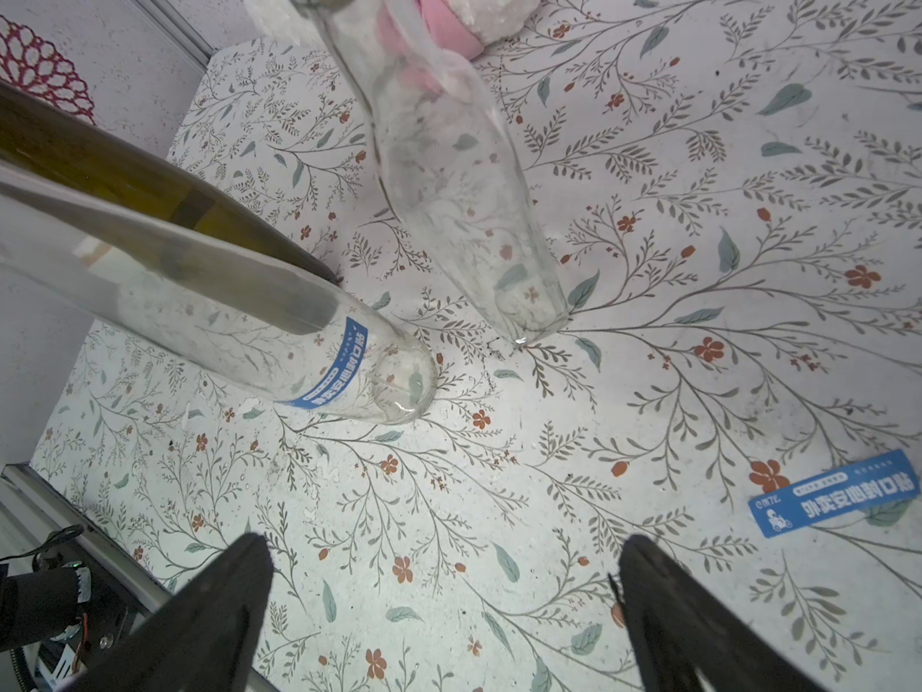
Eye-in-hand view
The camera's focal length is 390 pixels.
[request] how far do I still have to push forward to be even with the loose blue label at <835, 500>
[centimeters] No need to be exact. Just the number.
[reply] 9
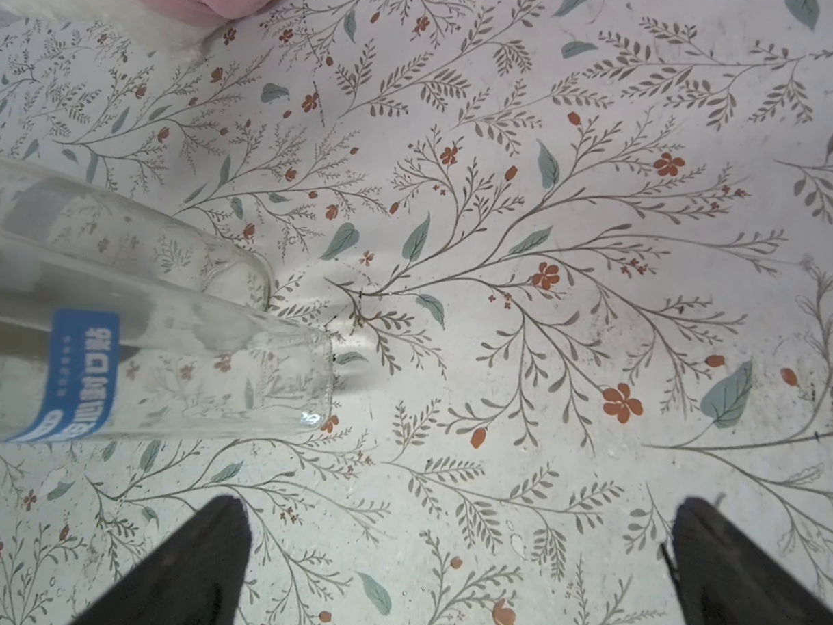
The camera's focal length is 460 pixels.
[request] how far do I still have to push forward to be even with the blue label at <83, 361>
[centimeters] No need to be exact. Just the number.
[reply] 7
